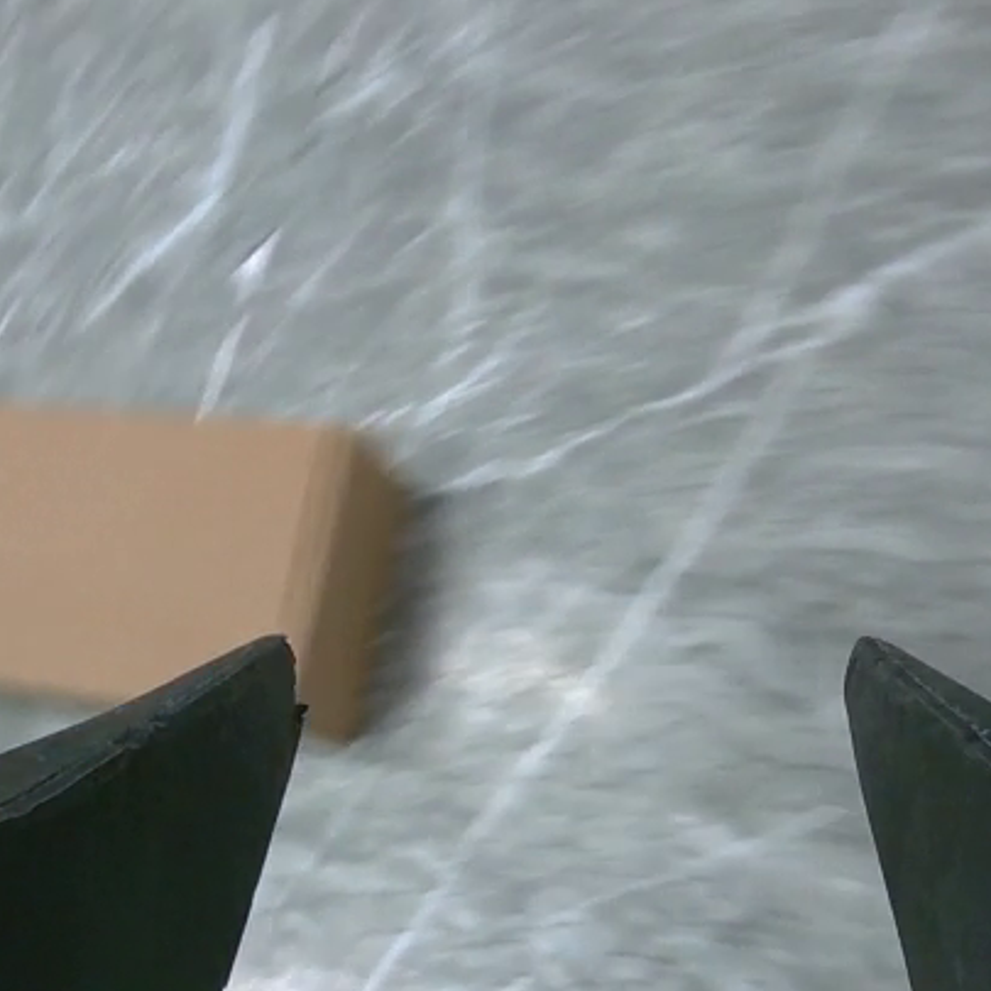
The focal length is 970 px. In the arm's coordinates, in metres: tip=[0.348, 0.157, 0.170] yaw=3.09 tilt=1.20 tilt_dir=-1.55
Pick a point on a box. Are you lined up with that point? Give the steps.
Box: pixel (77, 554)
Spot straight below the gripper: (691, 759)
Gap right in the picture: about -0.185 m
Gap up in the picture: about 0.061 m
Picture right, in the arm's axes = (cos(yaw), sin(yaw)) = (cos(3.09), sin(3.09)) = (-0.999, 0.052)
Picture up, in the arm's axes = (-sin(yaw), cos(yaw)) = (-0.052, -0.999)
Move = gap right * picture right + gap up * picture up = -0.185 * (-0.999, 0.052) + 0.061 * (-0.052, -0.999) = (0.182, -0.071) m
Target = tip + move = (0.348, 0.157) + (0.182, -0.071) = (0.530, 0.086) m
Length of the move = sqrt(0.182^2 + (-0.071)^2) = 0.195 m
Lined up (within 0.02 m)? 0.195 >= 0.02, so no
